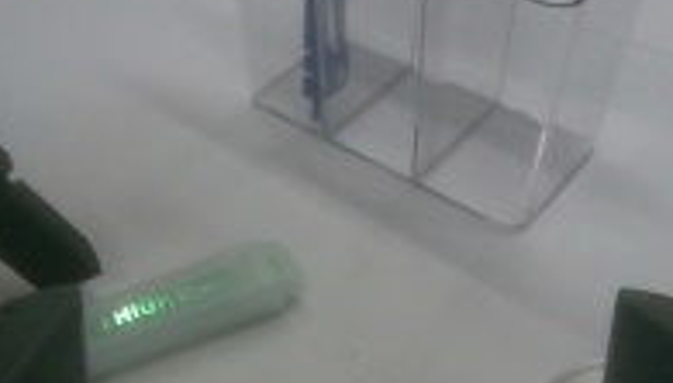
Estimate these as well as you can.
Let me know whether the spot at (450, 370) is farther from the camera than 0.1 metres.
yes
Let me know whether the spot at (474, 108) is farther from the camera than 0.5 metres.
no
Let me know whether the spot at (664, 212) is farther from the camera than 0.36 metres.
no
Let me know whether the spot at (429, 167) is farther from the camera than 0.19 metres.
yes
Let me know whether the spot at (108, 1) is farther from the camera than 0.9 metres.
no
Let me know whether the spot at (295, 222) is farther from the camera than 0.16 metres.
yes
